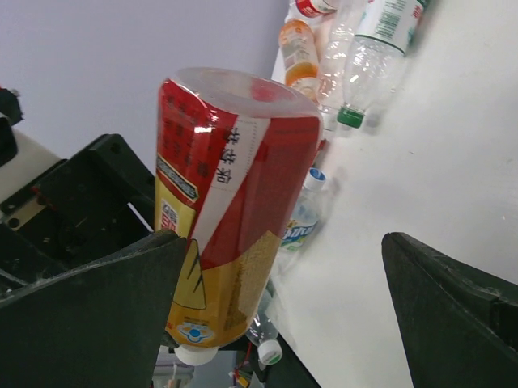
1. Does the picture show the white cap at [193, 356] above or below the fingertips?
Below.
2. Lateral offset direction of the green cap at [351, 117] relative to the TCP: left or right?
Right.
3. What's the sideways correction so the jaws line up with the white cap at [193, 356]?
5.4cm left.
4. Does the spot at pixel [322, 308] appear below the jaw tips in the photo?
Yes.
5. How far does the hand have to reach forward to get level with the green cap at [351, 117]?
26.3cm.
